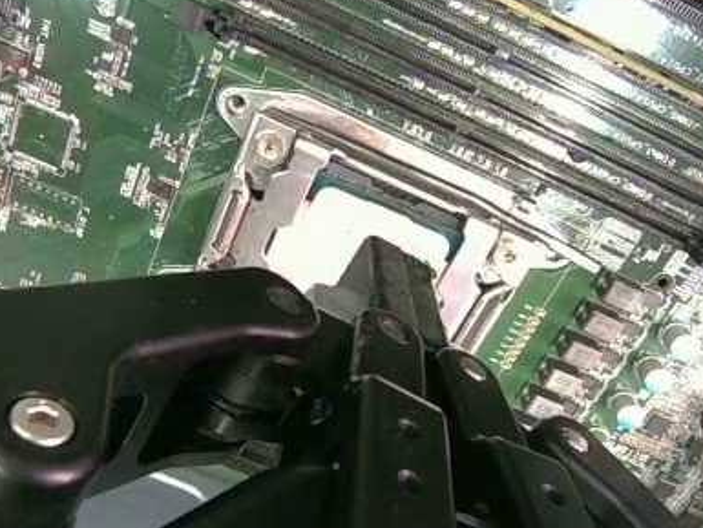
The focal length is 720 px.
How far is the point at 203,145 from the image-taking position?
0.20 m

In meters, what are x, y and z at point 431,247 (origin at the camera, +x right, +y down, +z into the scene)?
(0.022, -0.004, 0.197)

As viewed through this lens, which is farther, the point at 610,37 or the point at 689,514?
the point at 689,514

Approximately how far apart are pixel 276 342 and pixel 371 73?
10.1cm

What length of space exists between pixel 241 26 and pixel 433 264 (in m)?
0.08

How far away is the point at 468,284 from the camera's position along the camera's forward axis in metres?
0.20

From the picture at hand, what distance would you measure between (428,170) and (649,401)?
10.1 cm

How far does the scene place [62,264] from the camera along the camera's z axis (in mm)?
212

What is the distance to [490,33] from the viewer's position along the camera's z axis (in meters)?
0.18

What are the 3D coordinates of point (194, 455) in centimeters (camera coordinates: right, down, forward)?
(-2.3, 2.8, 10.5)

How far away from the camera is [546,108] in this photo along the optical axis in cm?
18.6

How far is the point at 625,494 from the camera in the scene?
0.11 meters

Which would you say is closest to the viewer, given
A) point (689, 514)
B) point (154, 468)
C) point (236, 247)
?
point (154, 468)

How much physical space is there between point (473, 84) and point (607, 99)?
0.03m

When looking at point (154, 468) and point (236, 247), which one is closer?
point (154, 468)

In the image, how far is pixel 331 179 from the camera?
0.633 ft

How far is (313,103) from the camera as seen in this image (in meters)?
0.19
